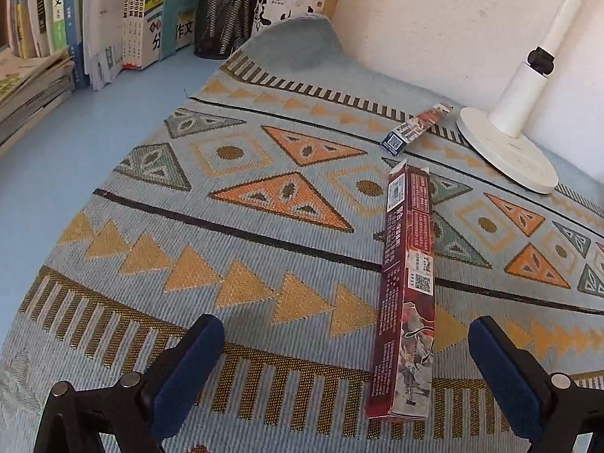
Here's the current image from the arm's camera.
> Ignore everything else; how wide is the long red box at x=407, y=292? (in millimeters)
28 mm.
